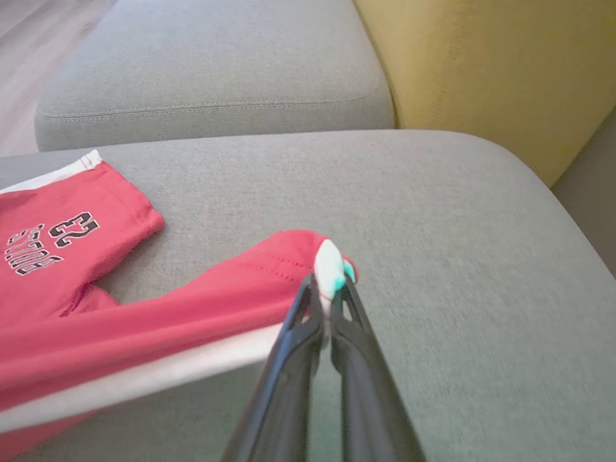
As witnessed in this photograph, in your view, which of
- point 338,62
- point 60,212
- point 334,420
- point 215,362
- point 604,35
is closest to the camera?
point 215,362

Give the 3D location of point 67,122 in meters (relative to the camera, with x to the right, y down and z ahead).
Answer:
(-0.344, -0.155, 0.472)

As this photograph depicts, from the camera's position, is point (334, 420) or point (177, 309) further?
point (334, 420)

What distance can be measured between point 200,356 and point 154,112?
1.464ft

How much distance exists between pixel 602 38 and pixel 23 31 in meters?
2.28

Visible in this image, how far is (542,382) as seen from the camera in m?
0.18

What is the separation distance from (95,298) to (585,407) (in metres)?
0.31

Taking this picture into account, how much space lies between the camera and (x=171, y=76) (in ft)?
1.58

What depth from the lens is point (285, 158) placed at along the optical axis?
1.070ft

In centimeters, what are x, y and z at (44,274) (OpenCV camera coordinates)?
(-17.5, 2.9, 21.3)

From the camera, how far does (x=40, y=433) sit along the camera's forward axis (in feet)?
0.51

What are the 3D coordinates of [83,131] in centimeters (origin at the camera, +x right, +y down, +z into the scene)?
(-32.1, -14.3, 47.5)

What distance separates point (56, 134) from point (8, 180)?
0.689 ft

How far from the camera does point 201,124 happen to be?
47.7 centimetres

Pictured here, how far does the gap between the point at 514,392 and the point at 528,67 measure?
0.40 meters

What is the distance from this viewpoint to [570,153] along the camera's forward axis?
19.67 inches

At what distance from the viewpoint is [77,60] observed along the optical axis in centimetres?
52.5

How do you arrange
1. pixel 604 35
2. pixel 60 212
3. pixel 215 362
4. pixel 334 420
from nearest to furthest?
pixel 215 362 → pixel 334 420 → pixel 60 212 → pixel 604 35

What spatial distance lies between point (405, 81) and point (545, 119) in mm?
211

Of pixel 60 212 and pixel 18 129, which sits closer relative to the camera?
pixel 60 212

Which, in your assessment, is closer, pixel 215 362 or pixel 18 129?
pixel 215 362

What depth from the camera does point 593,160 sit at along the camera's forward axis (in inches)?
19.33

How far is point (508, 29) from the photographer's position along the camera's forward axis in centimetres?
36.1
